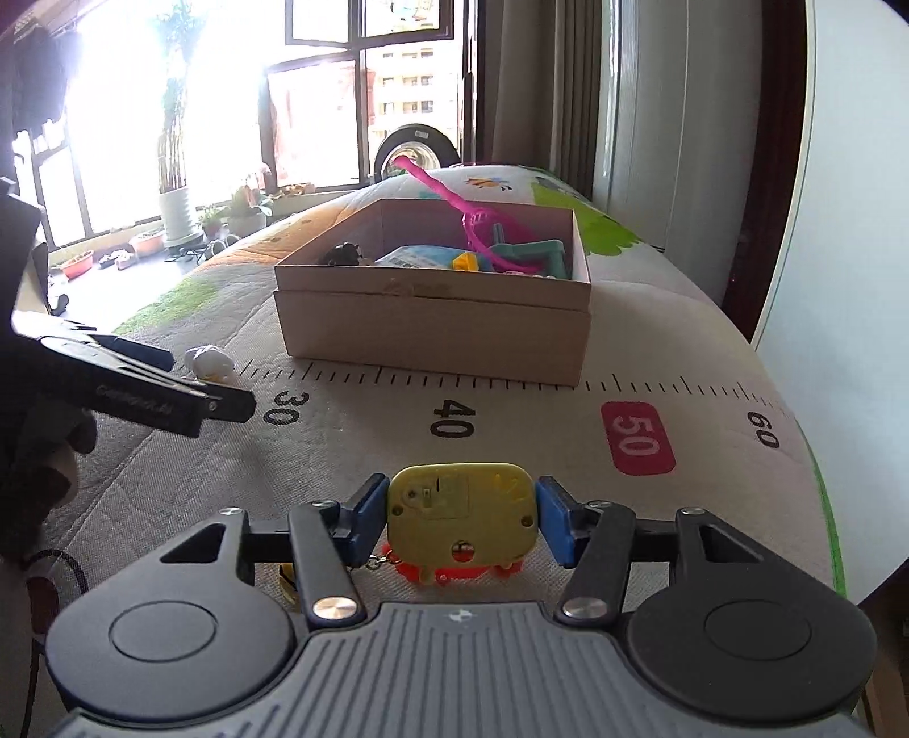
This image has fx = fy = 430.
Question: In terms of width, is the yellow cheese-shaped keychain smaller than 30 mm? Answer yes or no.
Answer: no

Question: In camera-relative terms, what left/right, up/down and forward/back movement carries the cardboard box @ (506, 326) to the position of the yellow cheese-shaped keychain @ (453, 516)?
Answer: left: 28 mm, down: 69 mm and back: 124 mm

